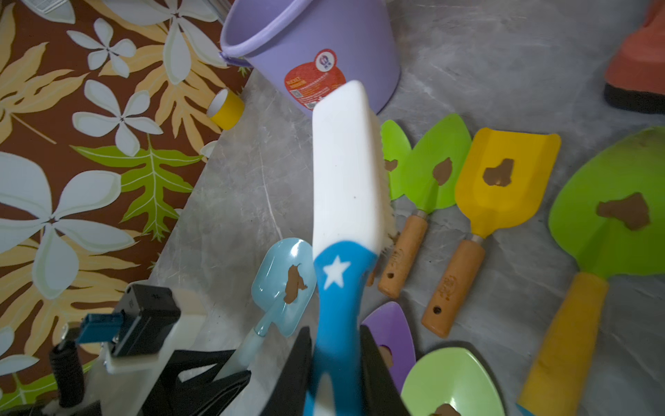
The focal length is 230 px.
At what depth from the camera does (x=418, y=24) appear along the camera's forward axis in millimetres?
374

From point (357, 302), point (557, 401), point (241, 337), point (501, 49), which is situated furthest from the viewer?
point (241, 337)

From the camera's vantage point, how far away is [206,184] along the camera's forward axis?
1.876 ft

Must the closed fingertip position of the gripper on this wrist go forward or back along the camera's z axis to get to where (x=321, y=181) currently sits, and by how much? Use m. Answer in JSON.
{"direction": "forward", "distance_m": 0.020}

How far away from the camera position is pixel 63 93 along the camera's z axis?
444mm

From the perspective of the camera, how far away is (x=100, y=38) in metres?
0.472

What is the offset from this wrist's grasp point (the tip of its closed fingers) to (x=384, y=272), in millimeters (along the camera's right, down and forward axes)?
(52, 8, 131)

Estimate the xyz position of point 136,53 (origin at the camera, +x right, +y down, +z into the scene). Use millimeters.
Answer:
(-433, -318, 517)

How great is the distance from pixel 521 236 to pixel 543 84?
0.156m

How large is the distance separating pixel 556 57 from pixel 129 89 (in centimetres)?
74.4

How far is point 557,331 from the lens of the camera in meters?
0.158

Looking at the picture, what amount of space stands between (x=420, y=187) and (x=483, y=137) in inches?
2.93

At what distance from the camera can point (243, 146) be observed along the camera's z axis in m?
0.542

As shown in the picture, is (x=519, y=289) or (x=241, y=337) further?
(x=241, y=337)

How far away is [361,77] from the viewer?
294mm

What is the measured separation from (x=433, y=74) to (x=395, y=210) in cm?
19.1

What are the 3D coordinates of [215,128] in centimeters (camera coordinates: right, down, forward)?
(-33.3, -21.2, 67.6)

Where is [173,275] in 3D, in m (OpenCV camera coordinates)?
(-0.340, 0.136, 0.503)

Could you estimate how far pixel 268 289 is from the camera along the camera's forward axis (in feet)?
0.878

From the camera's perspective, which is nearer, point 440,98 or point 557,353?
point 557,353

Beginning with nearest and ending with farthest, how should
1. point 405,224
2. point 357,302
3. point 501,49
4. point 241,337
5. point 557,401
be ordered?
point 357,302 → point 557,401 → point 405,224 → point 501,49 → point 241,337

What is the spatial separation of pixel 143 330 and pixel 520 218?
292 millimetres

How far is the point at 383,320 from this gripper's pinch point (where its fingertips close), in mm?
149

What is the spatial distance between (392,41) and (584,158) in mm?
245

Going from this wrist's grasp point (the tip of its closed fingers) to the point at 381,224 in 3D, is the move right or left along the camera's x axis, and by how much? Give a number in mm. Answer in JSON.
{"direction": "right", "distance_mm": 20}

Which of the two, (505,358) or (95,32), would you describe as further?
(95,32)

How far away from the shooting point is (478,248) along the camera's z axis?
20.2cm
